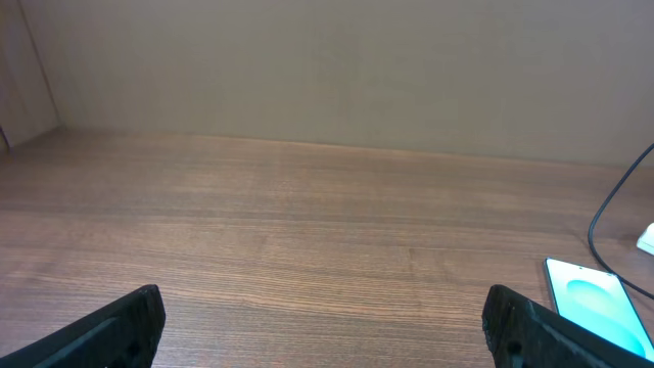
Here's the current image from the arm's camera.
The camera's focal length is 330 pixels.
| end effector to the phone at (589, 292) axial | 17.8 cm. |
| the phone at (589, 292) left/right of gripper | Right. |
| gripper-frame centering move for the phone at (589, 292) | Right: 26.3 cm and down: 16.9 cm. |
